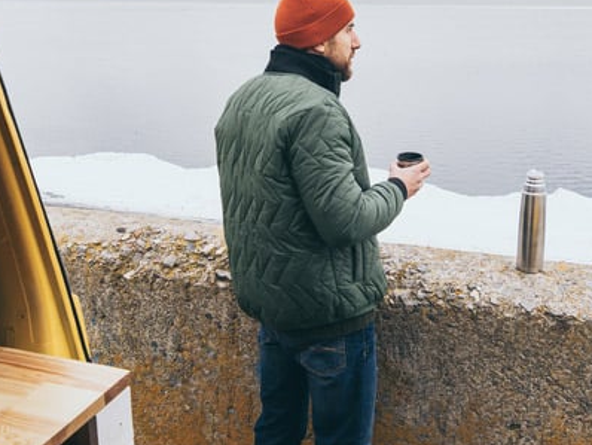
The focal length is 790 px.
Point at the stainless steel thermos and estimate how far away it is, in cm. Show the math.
Pixel: (531, 223)
Endpoints: (528, 271), (534, 168)
Apparent size = sqrt((534 - 528)**2 + (271 - 168)**2) = 103 px
Actual size ~ 29.9 cm
Distance = focal length * actual size / apparent size = 790 * 29.9 / 103 = 229.3 cm
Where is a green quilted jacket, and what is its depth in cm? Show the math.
Pixel: (301, 203)
Endpoints: (277, 48), (322, 337)
Apparent size = sqrt((322 - 277)**2 + (337 - 48)**2) = 292 px
Actual size ~ 72.4 cm
Distance = focal length * actual size / apparent size = 790 * 72.4 / 292 = 195.9 cm
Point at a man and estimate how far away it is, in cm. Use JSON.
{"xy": [313, 299], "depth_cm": 195.3}
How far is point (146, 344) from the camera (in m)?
2.556
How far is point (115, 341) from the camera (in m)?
2.598
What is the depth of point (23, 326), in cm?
197.5
